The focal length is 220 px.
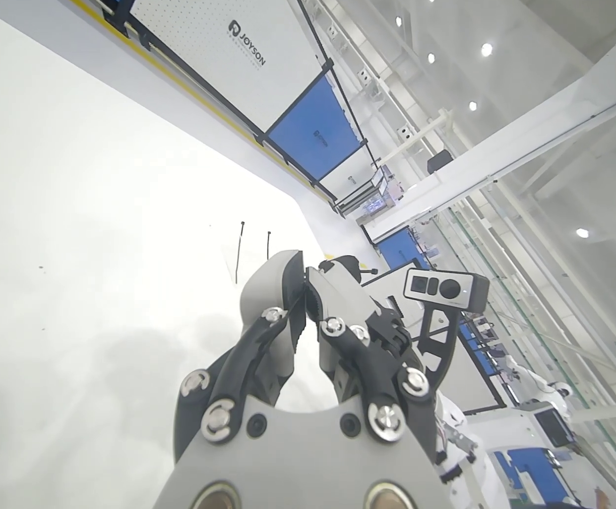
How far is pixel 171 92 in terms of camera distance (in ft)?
4.951

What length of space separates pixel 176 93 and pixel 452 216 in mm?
4278

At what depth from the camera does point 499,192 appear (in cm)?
349.2

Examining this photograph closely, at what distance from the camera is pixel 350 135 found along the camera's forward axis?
2.548 m

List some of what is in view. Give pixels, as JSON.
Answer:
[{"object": "zip tie", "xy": [239, 253]}]

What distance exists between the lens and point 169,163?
324 mm

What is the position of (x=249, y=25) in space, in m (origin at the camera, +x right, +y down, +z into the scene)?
(-0.409, -1.571, 1.490)

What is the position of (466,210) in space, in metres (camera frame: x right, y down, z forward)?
(2.689, -0.752, 3.866)

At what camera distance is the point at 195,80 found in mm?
1671

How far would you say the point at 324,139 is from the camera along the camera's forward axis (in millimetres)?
2493

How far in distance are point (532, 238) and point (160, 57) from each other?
5048 millimetres

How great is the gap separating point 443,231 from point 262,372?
4.681 m

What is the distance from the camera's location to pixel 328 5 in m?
4.011

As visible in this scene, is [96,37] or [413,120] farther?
[413,120]

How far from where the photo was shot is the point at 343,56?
3.983 metres

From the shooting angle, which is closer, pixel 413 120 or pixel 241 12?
pixel 241 12

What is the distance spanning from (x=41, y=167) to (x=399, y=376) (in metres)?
0.318

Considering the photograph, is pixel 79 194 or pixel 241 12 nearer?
pixel 79 194
